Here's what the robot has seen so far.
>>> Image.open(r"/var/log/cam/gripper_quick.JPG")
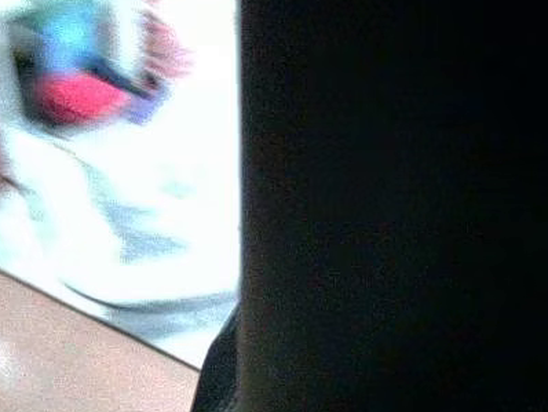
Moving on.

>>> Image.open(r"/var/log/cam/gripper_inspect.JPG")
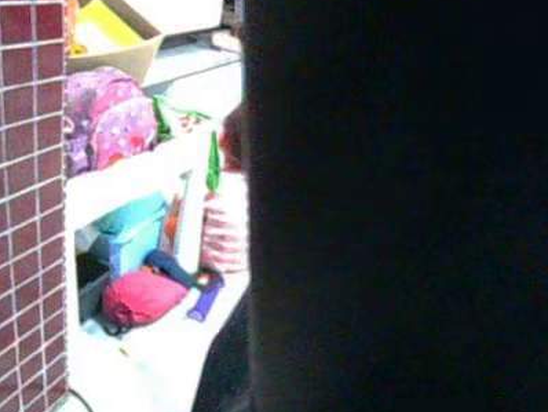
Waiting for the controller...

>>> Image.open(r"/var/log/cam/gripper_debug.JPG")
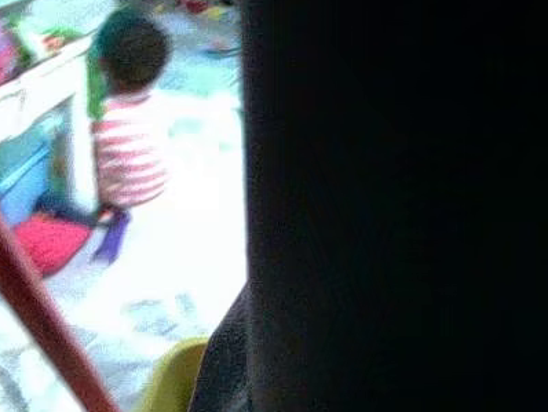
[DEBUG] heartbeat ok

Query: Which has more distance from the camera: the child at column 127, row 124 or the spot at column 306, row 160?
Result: the child at column 127, row 124
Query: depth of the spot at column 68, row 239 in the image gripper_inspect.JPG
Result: about 36.8 inches
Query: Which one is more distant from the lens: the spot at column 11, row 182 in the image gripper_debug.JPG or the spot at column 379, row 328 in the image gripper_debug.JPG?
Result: the spot at column 11, row 182 in the image gripper_debug.JPG
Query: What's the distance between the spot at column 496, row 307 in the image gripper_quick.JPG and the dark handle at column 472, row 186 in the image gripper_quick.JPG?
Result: about 0.6 inches
